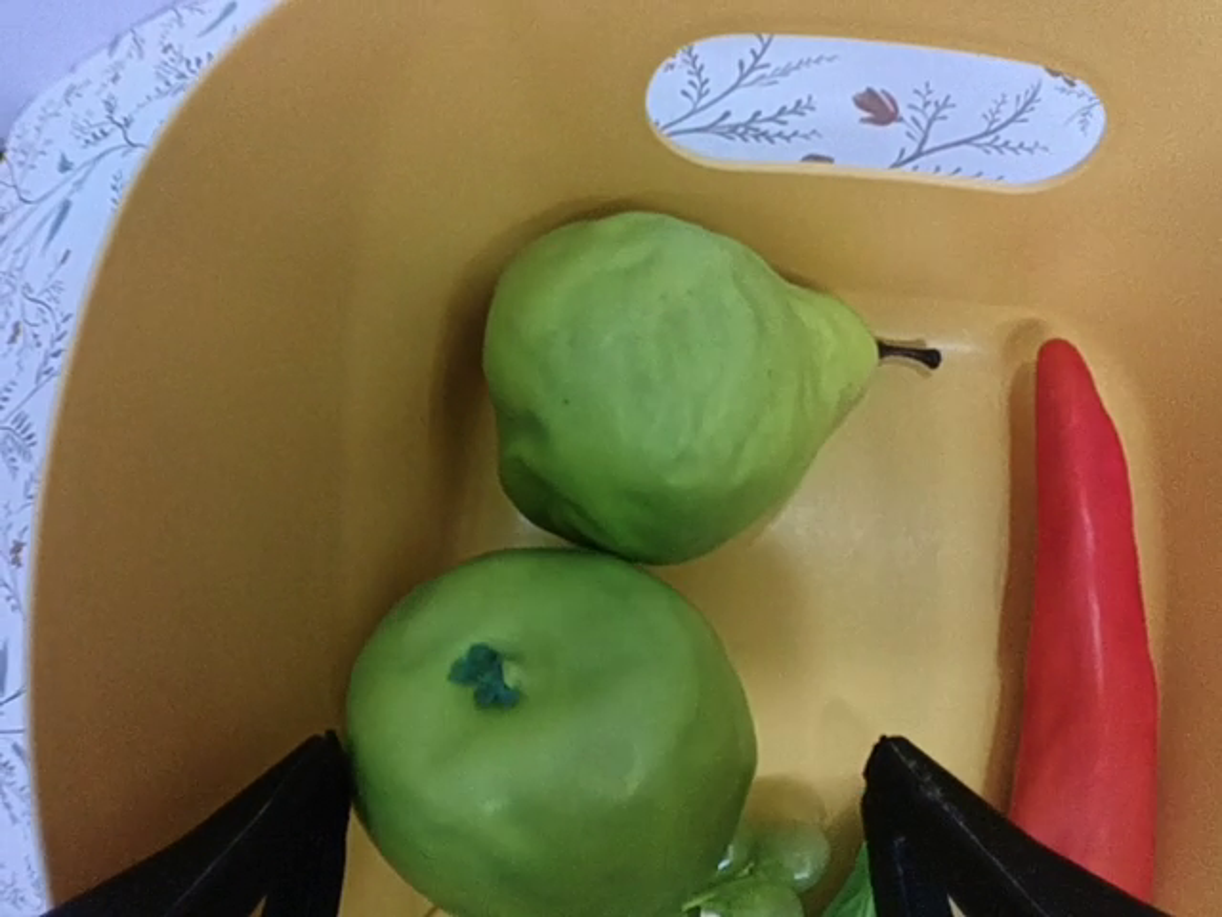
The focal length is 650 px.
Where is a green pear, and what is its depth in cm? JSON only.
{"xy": [659, 383], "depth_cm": 10.0}
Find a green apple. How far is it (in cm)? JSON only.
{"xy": [554, 736], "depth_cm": 8.4}
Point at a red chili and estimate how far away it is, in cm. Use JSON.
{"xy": [1089, 633], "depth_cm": 10.8}
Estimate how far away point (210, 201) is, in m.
0.073
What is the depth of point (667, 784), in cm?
8.5
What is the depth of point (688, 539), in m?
0.110
